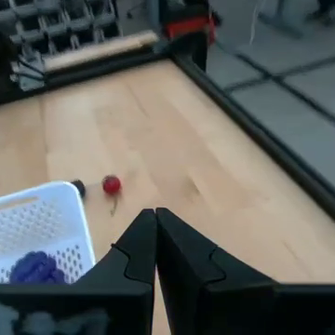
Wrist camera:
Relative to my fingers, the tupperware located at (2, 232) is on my left.
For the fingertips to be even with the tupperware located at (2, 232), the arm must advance 0.188 m.
